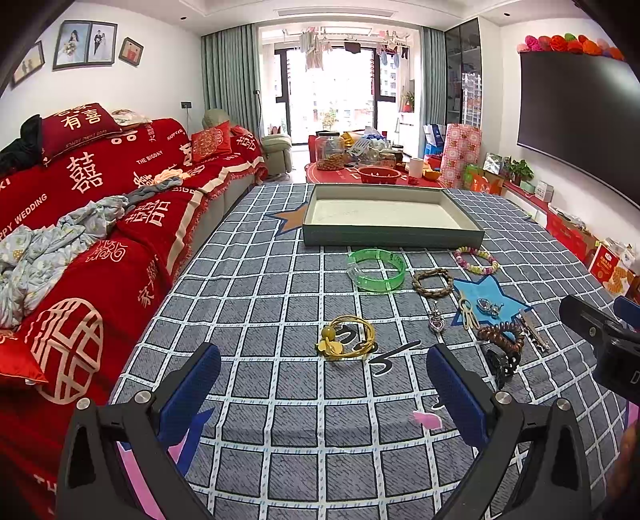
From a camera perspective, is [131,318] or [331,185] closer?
[331,185]

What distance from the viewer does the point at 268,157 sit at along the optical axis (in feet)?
7.729

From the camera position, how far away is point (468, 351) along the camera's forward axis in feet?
0.667

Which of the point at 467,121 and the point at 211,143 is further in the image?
the point at 467,121

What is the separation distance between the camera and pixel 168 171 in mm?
1229

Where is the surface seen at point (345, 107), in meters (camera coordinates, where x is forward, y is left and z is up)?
(3.930, -0.421, 3.171)

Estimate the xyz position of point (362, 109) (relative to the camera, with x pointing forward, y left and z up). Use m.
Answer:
(3.962, -0.758, 3.179)

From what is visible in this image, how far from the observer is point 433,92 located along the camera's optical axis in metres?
2.535

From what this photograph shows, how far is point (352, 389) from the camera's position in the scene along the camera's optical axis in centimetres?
18.5

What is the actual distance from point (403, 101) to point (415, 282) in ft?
15.856

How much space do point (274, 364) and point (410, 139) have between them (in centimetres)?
434.3

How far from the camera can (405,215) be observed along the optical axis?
452 mm

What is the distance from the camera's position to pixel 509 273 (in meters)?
0.296

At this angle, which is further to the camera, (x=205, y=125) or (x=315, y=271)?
(x=205, y=125)

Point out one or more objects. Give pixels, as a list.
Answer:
- yellow cord bracelet (347, 337)

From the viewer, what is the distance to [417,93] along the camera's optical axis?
271.4 centimetres

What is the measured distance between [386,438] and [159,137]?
88.96 inches

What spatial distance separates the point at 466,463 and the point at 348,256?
0.287m
